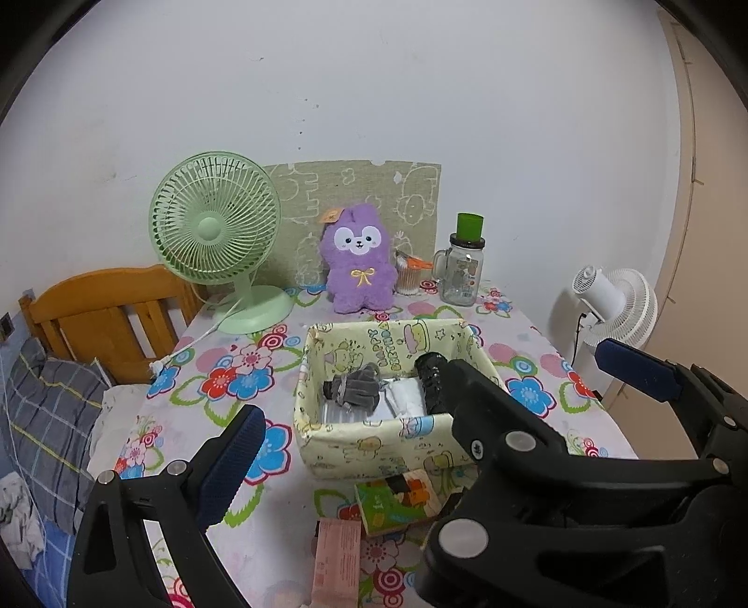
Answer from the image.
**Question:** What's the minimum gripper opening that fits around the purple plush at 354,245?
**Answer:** 5 inches

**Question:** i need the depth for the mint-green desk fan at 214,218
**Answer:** 13 inches

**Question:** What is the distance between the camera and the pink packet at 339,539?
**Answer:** 8 inches

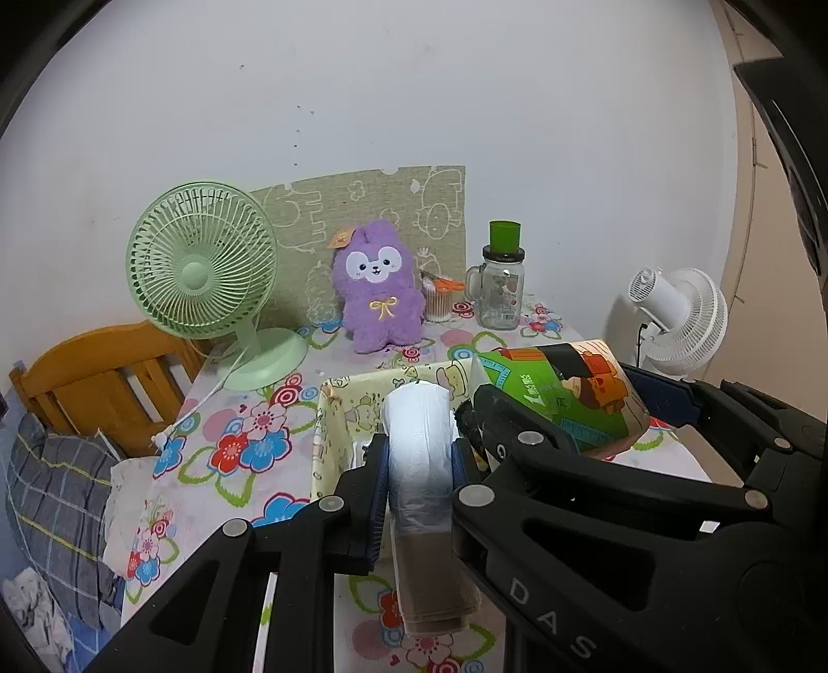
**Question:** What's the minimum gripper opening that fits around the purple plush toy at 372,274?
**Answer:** 5 inches

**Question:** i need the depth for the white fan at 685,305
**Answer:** 22 inches

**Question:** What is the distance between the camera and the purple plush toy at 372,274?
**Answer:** 19 inches

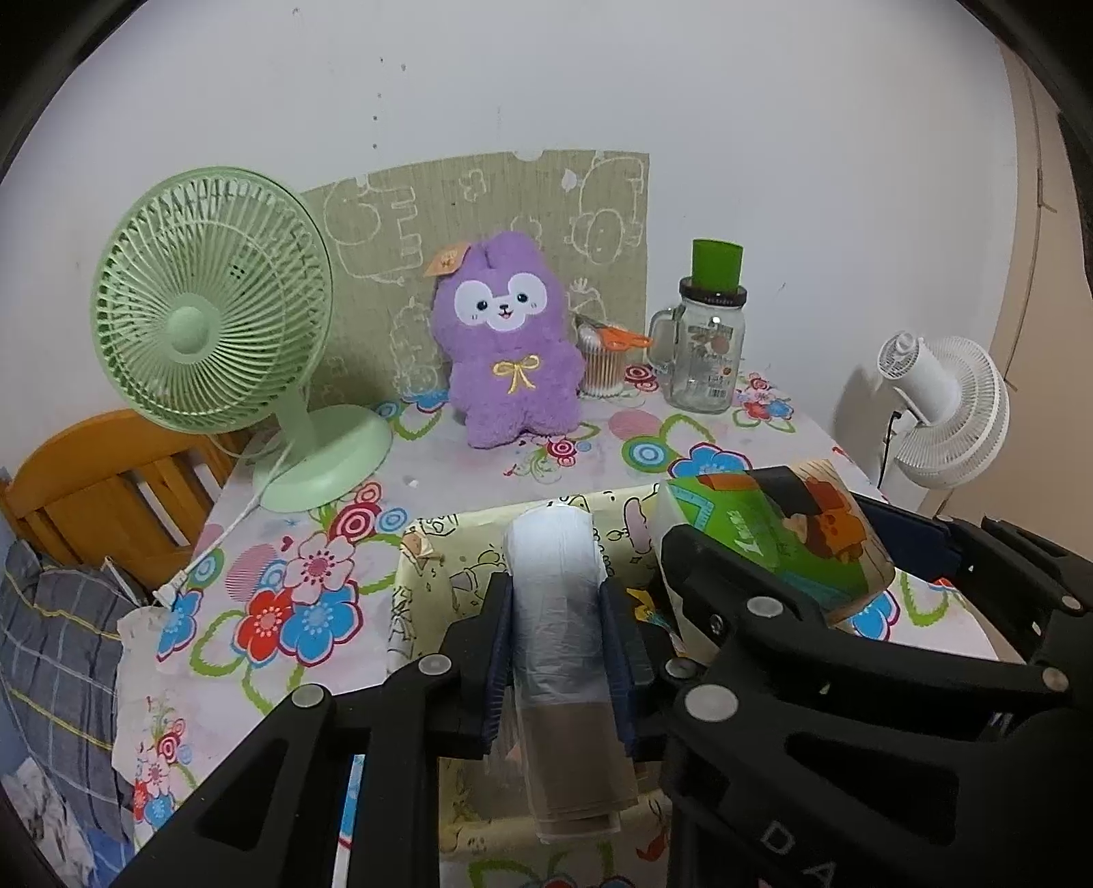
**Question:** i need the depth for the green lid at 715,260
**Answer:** 14 inches

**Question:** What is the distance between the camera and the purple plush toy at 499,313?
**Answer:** 15 inches

